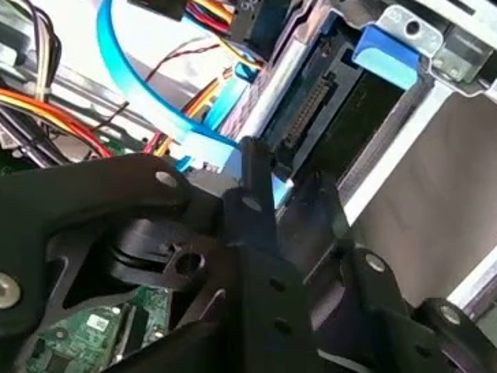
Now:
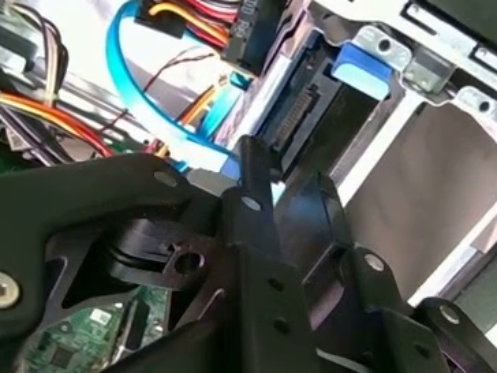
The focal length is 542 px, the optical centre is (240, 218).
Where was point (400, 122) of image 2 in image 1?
[427, 115]
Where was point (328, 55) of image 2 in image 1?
[347, 40]
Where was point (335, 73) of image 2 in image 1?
[356, 59]
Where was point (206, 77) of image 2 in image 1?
[209, 70]
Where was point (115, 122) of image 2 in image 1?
[112, 118]
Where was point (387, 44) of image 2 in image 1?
[415, 26]
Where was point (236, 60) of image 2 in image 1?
[243, 40]
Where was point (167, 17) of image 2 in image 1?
out of view
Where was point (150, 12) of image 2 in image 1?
out of view
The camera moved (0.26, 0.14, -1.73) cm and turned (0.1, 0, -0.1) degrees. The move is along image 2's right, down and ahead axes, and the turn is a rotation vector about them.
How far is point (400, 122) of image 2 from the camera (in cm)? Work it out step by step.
Match in image 1: (427, 115)
Lens distortion: small
Corrected for the turn = (427, 115) rotated by (-0.1, 0, 0.1) degrees = (427, 116)
Parallax in x = 427 − 400 = 27 px
Pixels from centre = 427 − 240 = 187 px
Depth = (focal length × move right − pixels from centre × move ahead) ÷ parallax = (542 × 0.26 − 187 × (-1.73)) ÷ 27 = (140.92 − (-323.51)) ÷ 27 = 464.43 ÷ 27 = 17.2 cm
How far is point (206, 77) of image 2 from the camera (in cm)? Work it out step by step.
Match in image 1: (209, 70)
Lens distortion: small
Corrected for the turn = (209, 70) rotated by (-0.1, 0, 0.1) degrees = (209, 71)
Parallax in y = 71 − 77 = -6 px, too small to triangulate
Depth ≈ 31.6 cm
